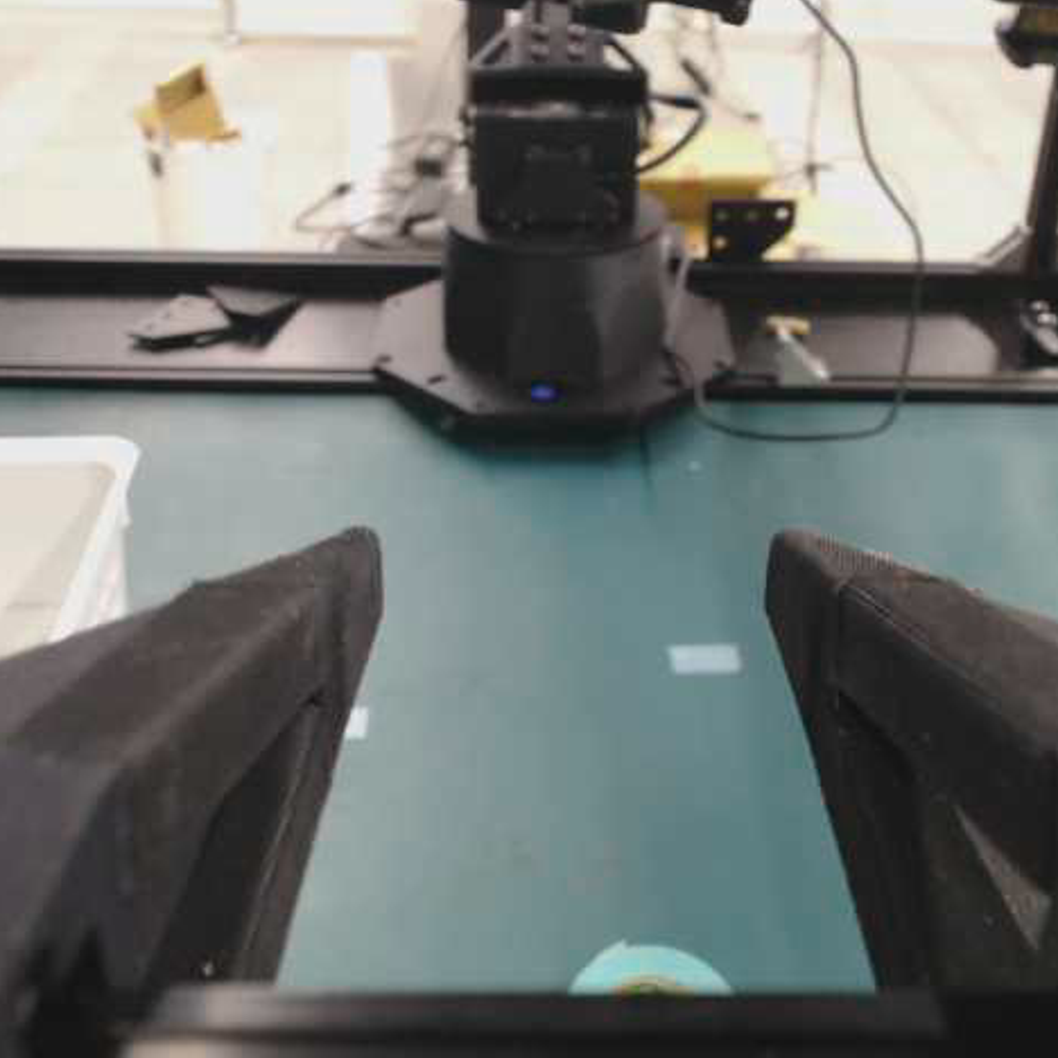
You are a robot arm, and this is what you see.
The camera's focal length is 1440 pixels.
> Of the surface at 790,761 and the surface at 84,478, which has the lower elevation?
surface at 790,761
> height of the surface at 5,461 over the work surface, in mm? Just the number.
117
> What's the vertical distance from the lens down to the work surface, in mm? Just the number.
378
